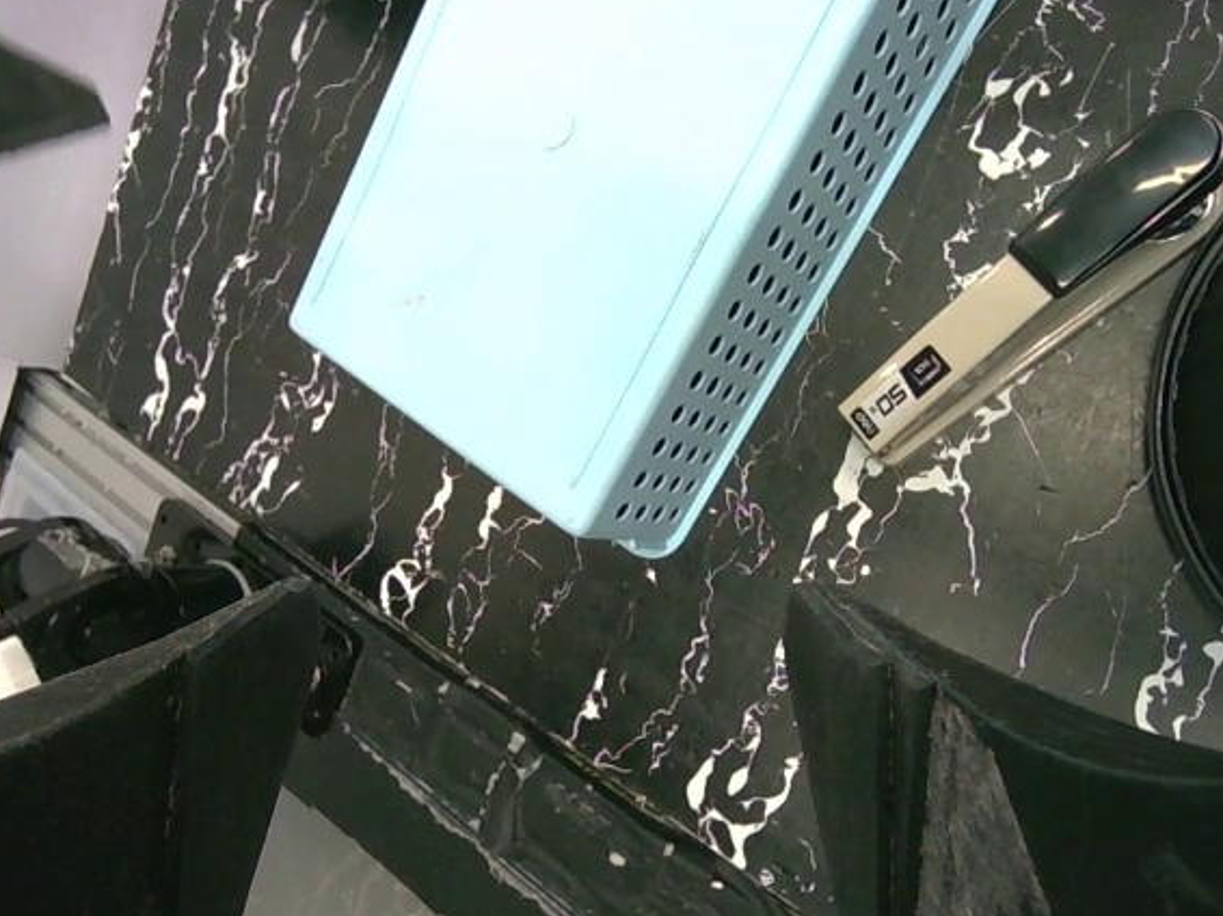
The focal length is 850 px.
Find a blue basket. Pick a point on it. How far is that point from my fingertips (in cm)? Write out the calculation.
Where the fingertips would meet: pixel (549, 596), depth: about 14.9 cm
Blue basket: pixel (621, 180), depth: about 31.7 cm
Forward = object depth - fingertip depth = 31.7 - 14.9 = 16.8 cm
Right of the fingertips: about 1.8 cm
Down from the fingertips: about -13.7 cm
Straight-line distance = sqrt(forward^2 + right^2 + down^2) = sqrt(16.8^2 + 1.8^2 + (-13.7)^2) = 21.8 cm
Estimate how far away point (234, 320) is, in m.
0.55
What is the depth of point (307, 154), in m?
0.52
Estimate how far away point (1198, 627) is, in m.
0.30
